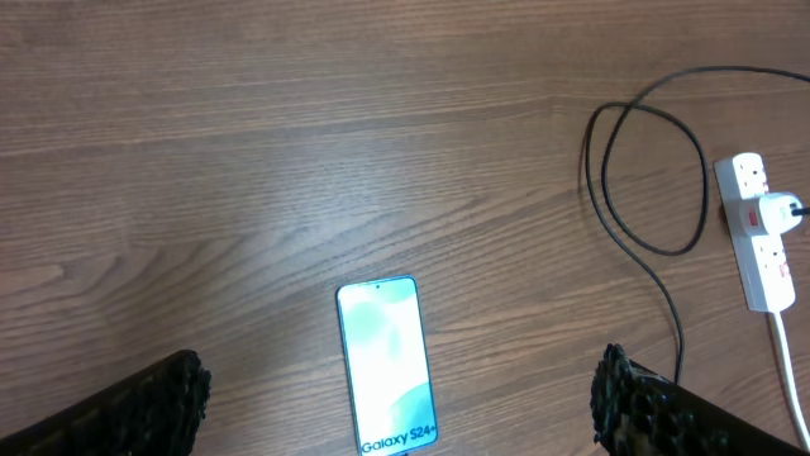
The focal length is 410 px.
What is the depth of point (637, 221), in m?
0.50
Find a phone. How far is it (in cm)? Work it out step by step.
Position in the image: (377, 304)
Edges: (348, 373), (427, 361)
Size in pixels = √((427 - 348)² + (373 - 361)²) = 80 px
True size ≈ 7.4 cm
Distance from the camera = focal length × true size / size in pixels = 410 × 7.4 / 80 = 37.9 cm
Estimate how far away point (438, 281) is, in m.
0.41
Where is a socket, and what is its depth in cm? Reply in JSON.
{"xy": [766, 278], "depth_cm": 52.3}
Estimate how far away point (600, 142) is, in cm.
49.0
